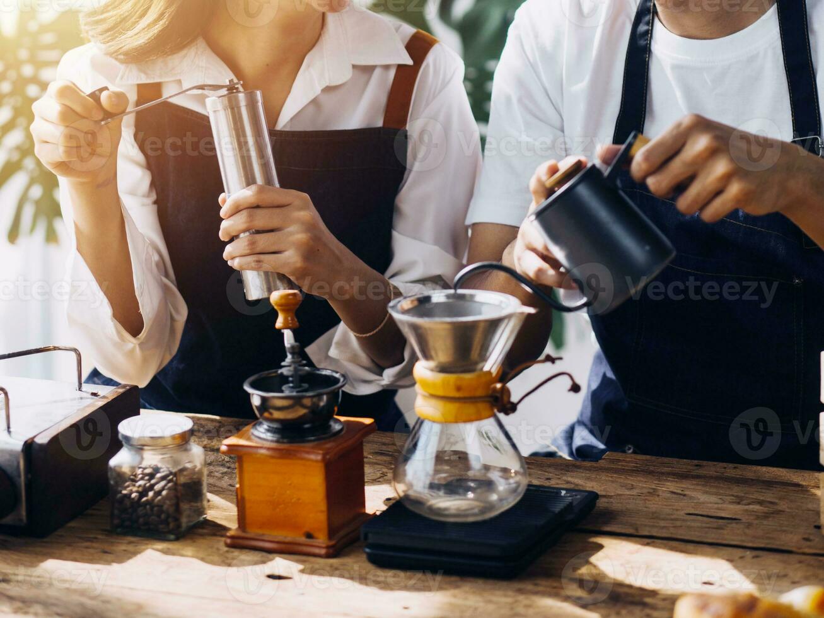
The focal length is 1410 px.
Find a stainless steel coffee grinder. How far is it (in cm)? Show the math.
Position in the image: (235, 156)
Edge pixels: (208, 84), (284, 288)
Apparent size = √((284 − 208)² + (288 − 84)²) = 218 px
Actual size ≈ 20.5 cm
Distance from the camera = focal length × actual size ÷ apparent size = 1410 × 20.5 ÷ 218 = 132.6 cm
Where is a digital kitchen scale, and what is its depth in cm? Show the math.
Position in the image: (476, 537)
Edge pixels: (365, 552), (592, 509)
Apparent size = √((592 − 365)² + (552 − 509)²) = 231 px
Actual size ≈ 18.5 cm
Distance from the camera = focal length × actual size ÷ apparent size = 1410 × 18.5 ÷ 231 = 112.9 cm
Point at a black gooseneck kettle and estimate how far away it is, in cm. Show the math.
Position in the image: (595, 236)
Edge pixels: (547, 303), (647, 140)
Apparent size = √((647 − 547)² + (303 − 140)²) = 191 px
Actual size ≈ 15.3 cm
Distance from the camera = focal length × actual size ÷ apparent size = 1410 × 15.3 ÷ 191 = 112.9 cm
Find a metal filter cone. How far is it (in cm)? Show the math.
Position in the image: (459, 328)
Edge pixels: (399, 326), (517, 330)
Apparent size = √((517 − 399)² + (330 − 326)²) = 118 px
Actual size ≈ 9.6 cm
Distance from the camera = focal length × actual size ÷ apparent size = 1410 × 9.6 ÷ 118 = 114.7 cm
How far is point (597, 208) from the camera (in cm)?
112.0
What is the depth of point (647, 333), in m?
1.547
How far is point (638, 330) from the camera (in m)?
1.550
